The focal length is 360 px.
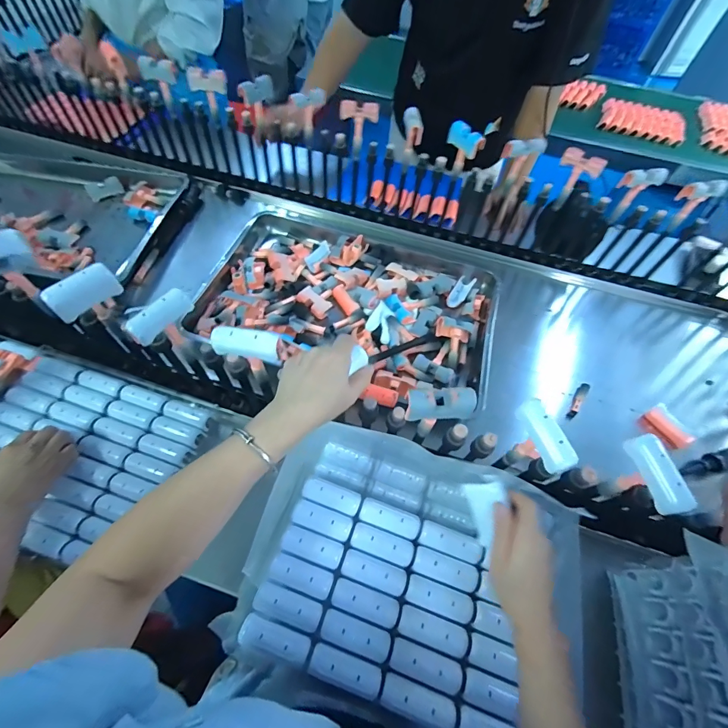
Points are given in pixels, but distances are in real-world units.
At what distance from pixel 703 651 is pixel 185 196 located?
117.8 cm

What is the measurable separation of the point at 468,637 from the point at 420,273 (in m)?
0.670

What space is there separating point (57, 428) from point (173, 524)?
1.131 feet

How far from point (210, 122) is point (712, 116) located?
2000mm

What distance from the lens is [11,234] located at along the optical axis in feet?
1.447

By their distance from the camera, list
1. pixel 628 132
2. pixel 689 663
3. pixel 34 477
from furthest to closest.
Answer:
pixel 628 132 > pixel 34 477 > pixel 689 663

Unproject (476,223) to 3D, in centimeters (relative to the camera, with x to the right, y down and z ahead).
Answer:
(27.0, -33.9, 87.7)

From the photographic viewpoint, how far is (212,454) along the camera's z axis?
333 millimetres

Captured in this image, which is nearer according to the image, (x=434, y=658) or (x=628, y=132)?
(x=434, y=658)

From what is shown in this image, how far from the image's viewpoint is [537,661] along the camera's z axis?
32.7 centimetres

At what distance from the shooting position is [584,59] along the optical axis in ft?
2.703

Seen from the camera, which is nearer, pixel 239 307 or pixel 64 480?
pixel 64 480

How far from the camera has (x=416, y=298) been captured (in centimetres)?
78.0

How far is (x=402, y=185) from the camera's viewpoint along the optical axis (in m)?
0.839

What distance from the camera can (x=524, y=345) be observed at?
1043 millimetres

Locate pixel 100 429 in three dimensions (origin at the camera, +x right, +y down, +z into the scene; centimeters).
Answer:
(-40.9, 10.1, 56.5)

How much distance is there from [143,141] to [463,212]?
882 millimetres

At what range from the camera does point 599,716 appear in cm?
46.5

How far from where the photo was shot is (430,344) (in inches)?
28.92

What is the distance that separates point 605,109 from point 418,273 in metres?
1.392

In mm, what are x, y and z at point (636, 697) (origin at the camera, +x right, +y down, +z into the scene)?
(315, 386, 420)

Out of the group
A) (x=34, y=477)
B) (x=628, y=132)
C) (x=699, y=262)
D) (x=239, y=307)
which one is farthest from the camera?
(x=628, y=132)

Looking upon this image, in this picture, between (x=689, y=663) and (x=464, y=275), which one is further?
(x=464, y=275)
